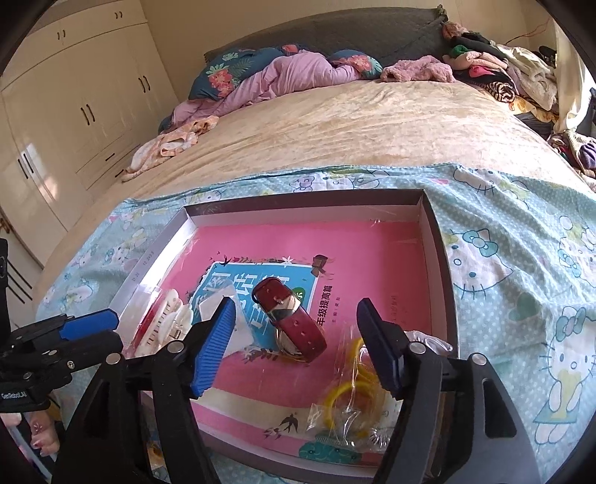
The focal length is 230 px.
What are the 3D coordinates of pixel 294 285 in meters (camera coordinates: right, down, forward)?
(-0.002, 0.035, 0.191)

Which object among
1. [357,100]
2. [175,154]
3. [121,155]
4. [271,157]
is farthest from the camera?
[121,155]

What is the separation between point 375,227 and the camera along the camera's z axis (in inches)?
8.57

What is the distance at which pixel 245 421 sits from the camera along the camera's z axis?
11.8 centimetres

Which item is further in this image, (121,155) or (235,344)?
(121,155)

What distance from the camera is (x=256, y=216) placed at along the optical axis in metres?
0.266

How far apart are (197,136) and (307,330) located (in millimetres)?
1111

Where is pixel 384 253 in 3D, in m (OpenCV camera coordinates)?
(0.079, 0.008, 0.193)

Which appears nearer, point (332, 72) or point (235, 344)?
point (235, 344)

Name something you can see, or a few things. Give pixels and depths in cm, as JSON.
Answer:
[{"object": "box", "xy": [440, 261], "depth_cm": 14.1}, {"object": "red-strapped watch", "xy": [294, 320], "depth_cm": 10.2}]

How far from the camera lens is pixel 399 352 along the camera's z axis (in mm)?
70

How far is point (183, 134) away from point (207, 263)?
915 mm

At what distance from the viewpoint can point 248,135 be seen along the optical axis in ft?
2.009

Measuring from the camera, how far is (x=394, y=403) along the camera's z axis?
8.6 cm

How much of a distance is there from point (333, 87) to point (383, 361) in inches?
49.29

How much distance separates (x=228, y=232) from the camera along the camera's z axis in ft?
0.909

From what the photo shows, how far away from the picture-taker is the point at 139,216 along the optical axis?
16.61 inches

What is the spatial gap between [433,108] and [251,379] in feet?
2.369
